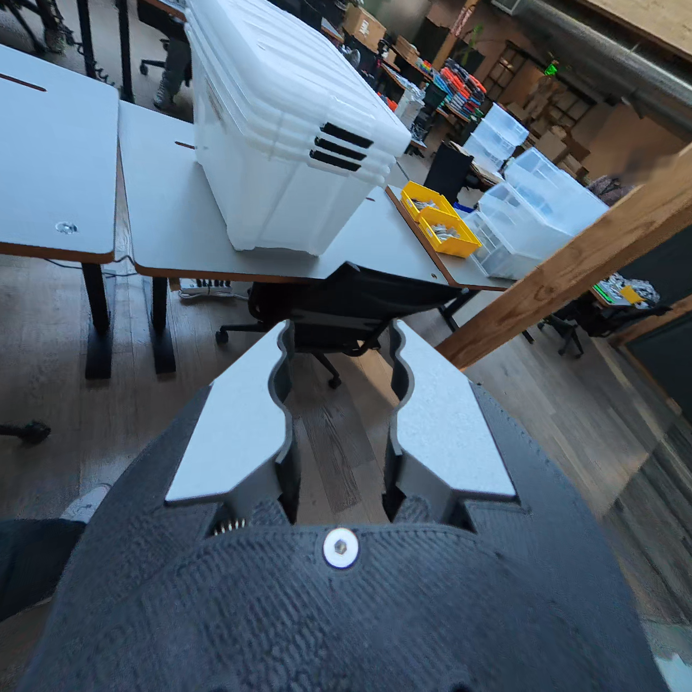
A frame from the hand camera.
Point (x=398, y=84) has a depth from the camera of 447 cm.
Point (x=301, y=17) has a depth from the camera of 308 cm.
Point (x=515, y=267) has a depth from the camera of 160 cm.
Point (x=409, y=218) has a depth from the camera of 152 cm.
